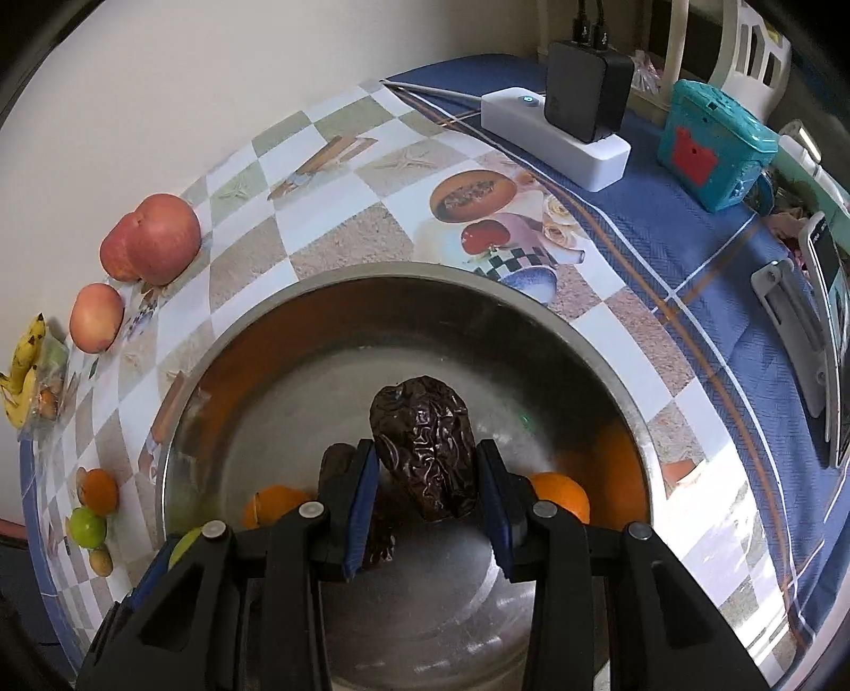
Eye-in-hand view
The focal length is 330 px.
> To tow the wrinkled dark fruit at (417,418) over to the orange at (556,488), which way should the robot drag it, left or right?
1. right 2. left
1. right
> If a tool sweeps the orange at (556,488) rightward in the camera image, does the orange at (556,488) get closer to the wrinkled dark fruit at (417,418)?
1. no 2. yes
1. no
